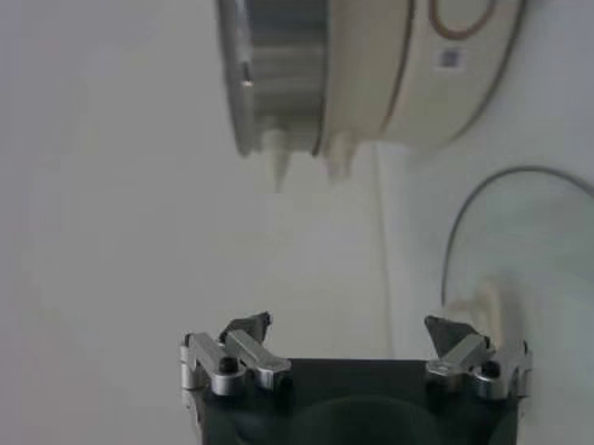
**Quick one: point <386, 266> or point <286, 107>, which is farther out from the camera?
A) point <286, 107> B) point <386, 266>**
B) point <386, 266>

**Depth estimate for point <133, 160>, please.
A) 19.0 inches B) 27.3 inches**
B) 27.3 inches

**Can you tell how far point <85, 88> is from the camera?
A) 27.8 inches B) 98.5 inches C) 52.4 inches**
A) 27.8 inches

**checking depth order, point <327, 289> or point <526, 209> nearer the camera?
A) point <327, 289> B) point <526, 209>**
B) point <526, 209>

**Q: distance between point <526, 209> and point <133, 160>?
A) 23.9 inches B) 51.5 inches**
A) 23.9 inches

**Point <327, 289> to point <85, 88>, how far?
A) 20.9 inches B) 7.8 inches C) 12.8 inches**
A) 20.9 inches

